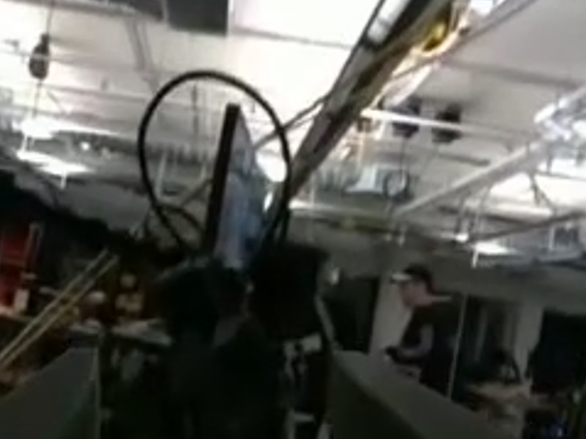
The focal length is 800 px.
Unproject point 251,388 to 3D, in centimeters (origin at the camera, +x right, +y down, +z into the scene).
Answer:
(-2.7, 10.3, 48.3)

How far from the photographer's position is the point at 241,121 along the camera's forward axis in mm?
1062

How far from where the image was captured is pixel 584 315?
5.356 m

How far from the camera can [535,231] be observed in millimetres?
5436

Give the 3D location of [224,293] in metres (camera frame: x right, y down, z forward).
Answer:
(-0.049, 0.051, 0.546)

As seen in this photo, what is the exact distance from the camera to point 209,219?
1.010 meters

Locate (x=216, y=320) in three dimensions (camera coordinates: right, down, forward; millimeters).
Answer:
(-53, 69, 543)

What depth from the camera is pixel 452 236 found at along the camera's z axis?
5397 millimetres

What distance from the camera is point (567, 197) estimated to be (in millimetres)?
5454

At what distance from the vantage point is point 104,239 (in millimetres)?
1232

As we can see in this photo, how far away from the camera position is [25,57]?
504.3cm

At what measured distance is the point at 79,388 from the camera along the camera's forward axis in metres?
0.088

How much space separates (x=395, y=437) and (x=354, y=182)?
209.34 inches
